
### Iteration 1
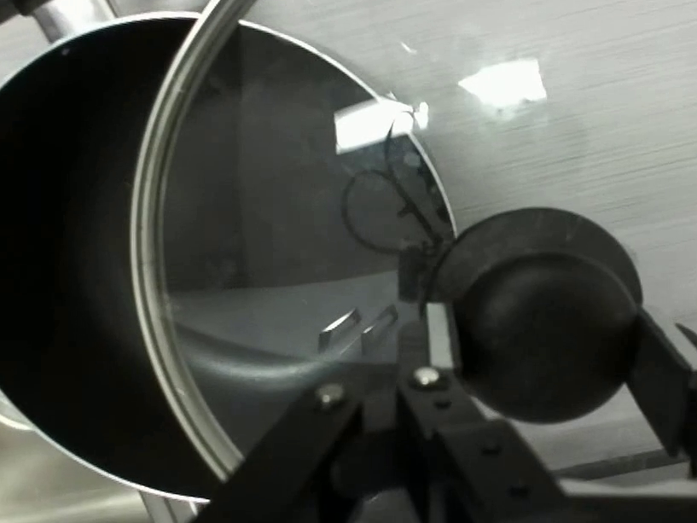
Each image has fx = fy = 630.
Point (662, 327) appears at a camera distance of 14.4 cm.

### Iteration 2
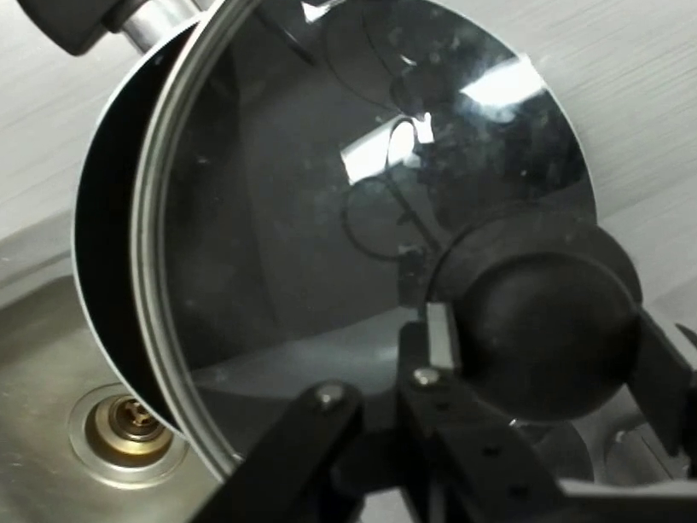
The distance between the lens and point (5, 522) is 70.5 cm.
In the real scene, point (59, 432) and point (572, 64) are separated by 60.2 cm, point to point.

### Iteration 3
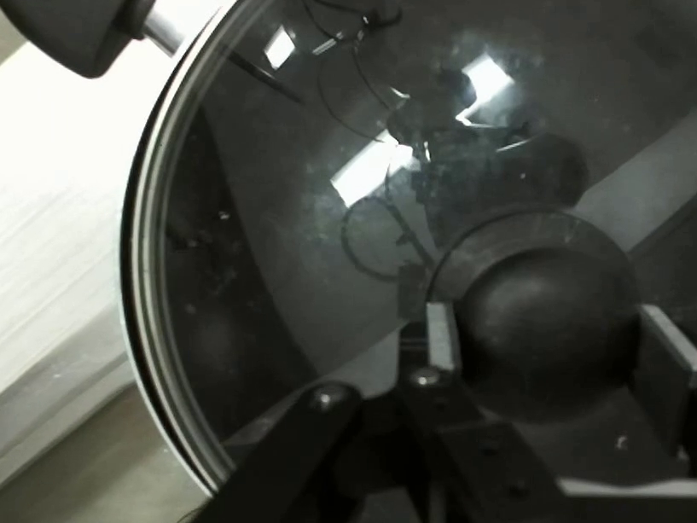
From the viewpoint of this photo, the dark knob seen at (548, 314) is 15.0 cm away.
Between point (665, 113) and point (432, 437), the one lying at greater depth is point (665, 113).
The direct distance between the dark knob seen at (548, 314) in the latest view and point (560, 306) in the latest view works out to 0.4 cm.

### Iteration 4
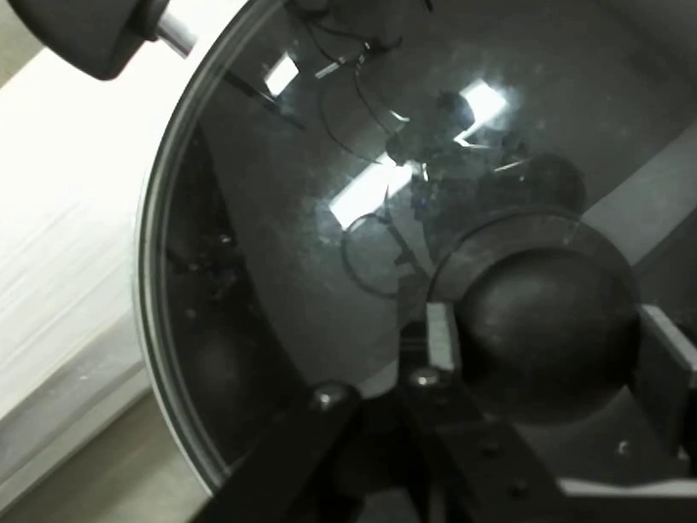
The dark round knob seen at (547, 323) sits 14.8 cm from the camera.
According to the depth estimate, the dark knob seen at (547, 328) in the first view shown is 14.6 cm from the camera.
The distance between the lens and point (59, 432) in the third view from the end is 67.5 cm.

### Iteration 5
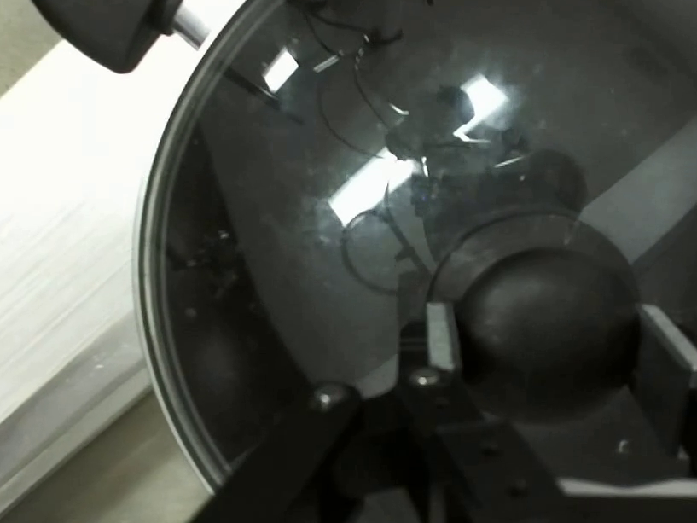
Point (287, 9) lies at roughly 20.1 cm from the camera.
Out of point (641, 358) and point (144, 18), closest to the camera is point (641, 358).
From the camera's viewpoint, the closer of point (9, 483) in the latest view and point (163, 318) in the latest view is point (163, 318) in the latest view.

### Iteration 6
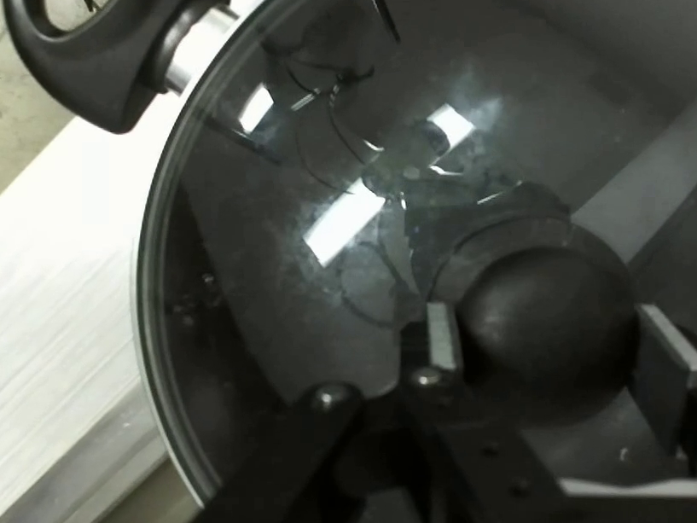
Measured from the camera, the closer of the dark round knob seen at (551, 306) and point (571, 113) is the dark round knob seen at (551, 306).
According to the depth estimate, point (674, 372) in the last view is 12.9 cm from the camera.
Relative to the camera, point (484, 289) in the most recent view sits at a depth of 14.8 cm.
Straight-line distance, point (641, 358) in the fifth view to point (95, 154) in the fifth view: 25.8 cm.
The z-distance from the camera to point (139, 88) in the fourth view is 29.6 cm.
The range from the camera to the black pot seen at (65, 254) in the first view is 40.4 cm.
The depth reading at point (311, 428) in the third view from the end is 11.1 cm.
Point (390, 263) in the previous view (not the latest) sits 20.7 cm from the camera.
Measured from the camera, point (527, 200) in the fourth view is 19.3 cm away.
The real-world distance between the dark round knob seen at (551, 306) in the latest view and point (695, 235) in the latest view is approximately 6.5 cm.
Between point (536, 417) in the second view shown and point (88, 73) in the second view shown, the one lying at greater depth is point (88, 73) in the second view shown.
